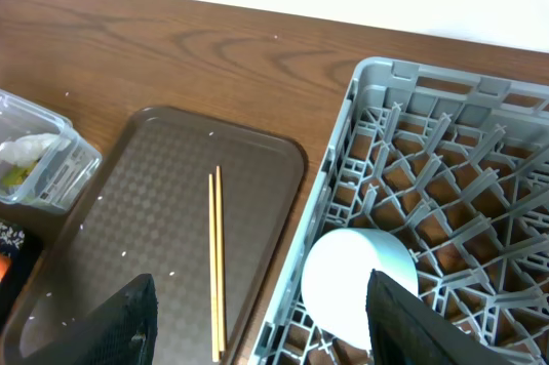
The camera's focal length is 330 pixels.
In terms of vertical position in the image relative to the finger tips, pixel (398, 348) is further down.
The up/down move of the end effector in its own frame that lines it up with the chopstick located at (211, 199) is 15 cm down.
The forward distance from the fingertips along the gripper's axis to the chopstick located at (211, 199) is 34 cm.
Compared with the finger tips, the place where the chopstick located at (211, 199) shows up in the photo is higher.
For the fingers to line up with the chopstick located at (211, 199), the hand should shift 8 cm to the left.
